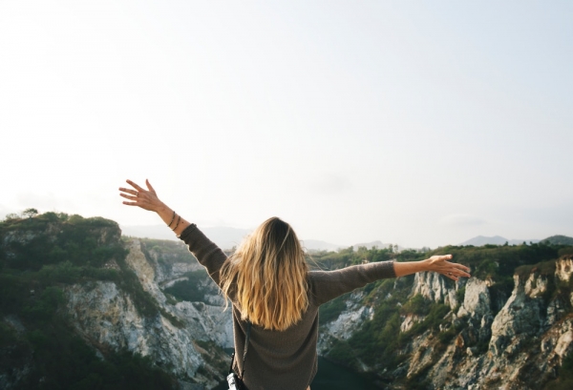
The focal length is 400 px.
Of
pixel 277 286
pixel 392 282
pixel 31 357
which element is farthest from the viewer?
pixel 392 282

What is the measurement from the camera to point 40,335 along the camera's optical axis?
111ft

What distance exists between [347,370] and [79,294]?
135 feet

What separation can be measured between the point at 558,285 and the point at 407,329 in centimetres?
2546

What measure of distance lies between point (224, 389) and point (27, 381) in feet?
91.1

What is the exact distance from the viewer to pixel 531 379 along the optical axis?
3519cm

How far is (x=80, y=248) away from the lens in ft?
151

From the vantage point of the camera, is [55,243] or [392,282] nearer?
[55,243]

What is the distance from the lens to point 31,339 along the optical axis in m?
33.4

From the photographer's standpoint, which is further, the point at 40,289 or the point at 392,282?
the point at 392,282

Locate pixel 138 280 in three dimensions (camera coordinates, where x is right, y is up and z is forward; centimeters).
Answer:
(-1893, -1103, 5091)

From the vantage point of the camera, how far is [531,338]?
1531 inches

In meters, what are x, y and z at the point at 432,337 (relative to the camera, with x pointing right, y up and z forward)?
(19.78, -19.32, 53.88)

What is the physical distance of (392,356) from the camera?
5928 centimetres

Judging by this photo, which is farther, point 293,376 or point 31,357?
point 31,357

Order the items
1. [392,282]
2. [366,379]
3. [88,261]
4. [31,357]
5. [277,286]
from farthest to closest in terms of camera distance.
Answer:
[392,282]
[366,379]
[88,261]
[31,357]
[277,286]

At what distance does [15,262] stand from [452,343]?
50418mm

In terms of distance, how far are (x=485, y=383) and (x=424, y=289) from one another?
25.6 metres

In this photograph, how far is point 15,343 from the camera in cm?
3200

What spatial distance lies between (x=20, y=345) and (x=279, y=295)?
38.4 meters

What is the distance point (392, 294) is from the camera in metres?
74.8

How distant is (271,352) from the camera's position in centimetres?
293

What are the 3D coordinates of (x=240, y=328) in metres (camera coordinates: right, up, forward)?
(-0.36, -1.05, 3.12)
